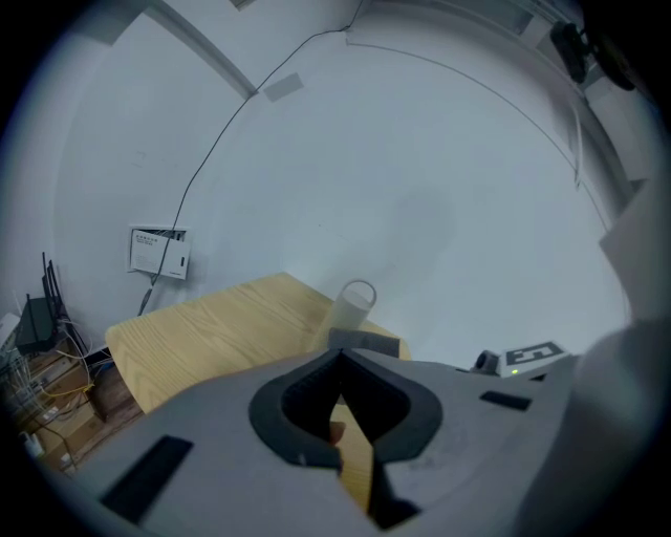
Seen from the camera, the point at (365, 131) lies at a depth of 20.5 in.
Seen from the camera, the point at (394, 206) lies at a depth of 21.4 in.
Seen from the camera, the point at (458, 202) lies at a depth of 19.4 in.
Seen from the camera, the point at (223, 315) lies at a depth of 11.3 in.
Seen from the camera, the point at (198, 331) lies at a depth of 8.6 in.
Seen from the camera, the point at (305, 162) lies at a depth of 22.9 in.
